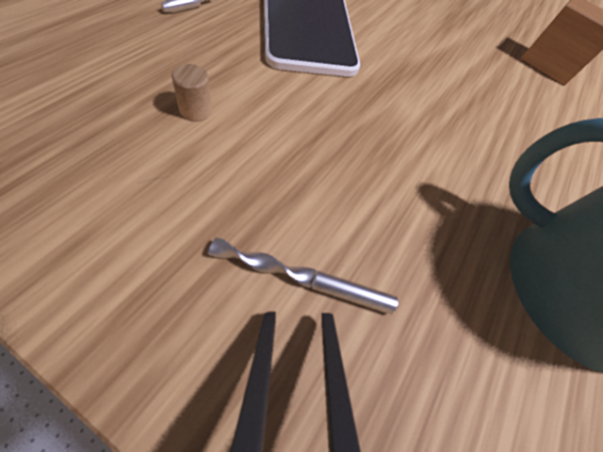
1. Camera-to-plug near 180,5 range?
It's roughly 23.0 cm from the lens.
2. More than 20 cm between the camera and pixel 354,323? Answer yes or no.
No
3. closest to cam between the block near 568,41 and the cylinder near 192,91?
That's the cylinder.
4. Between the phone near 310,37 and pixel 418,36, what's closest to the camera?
Closer: the phone near 310,37
